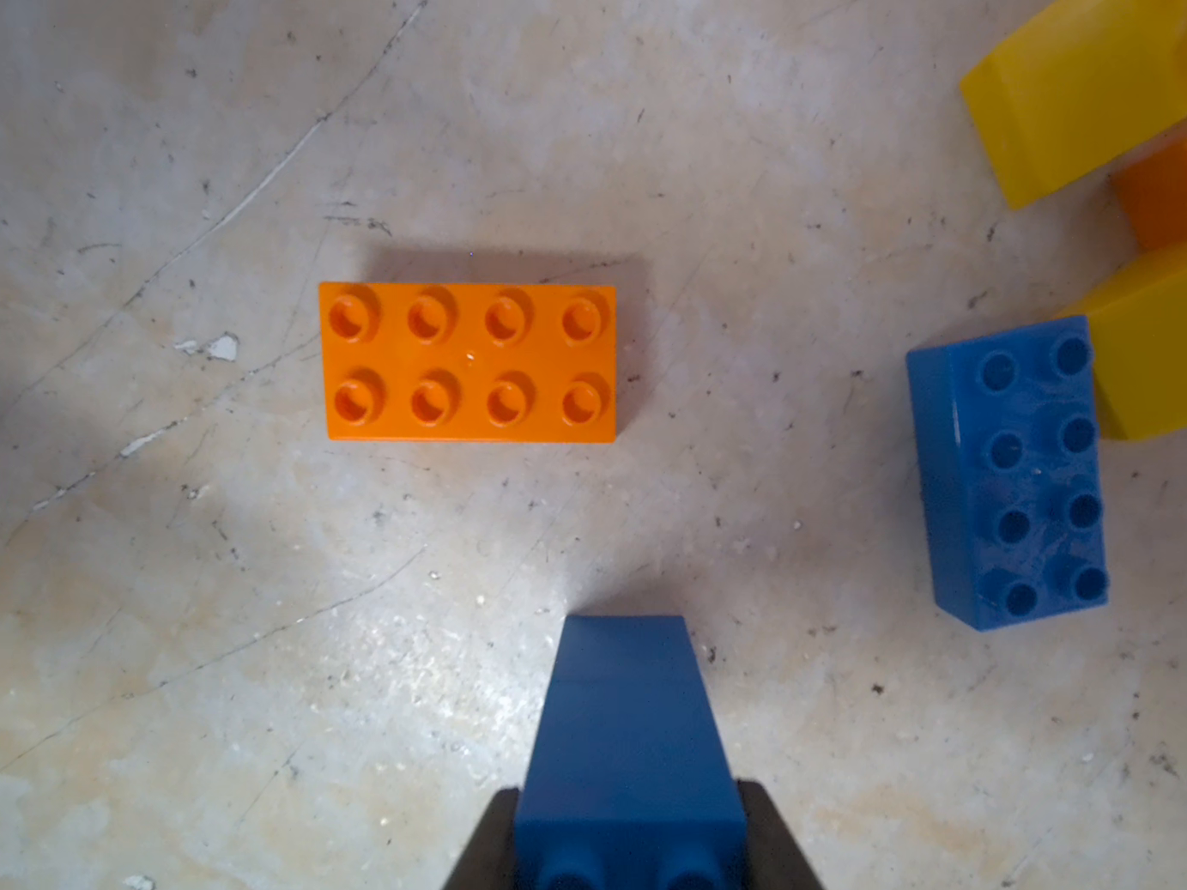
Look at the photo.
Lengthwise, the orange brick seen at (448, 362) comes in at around 0.06 m.
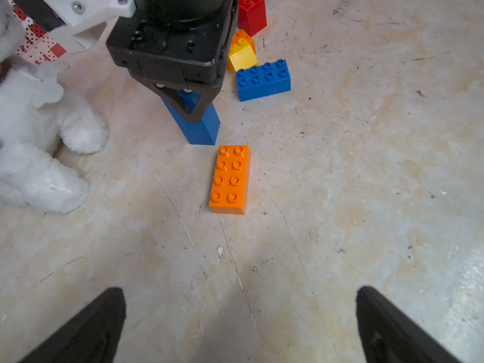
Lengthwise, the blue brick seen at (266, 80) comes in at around 0.06 m.
